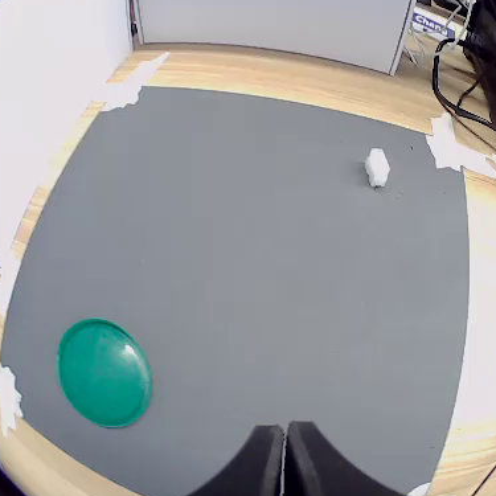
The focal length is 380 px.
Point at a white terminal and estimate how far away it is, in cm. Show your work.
Position in the image: (377, 169)
Edge pixels: (376, 148), (376, 187)
Span in the image = 187 - 148 = 39 px
Physical span ≈ 3.3 cm
Distance = focal length * physical span / span in the image = 380 * 3.3 / 39 = 32.2 cm
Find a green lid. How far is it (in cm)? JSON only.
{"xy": [102, 372], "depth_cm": 22.2}
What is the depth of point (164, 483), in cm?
18.2
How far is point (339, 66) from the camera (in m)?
0.406
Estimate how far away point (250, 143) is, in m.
0.333
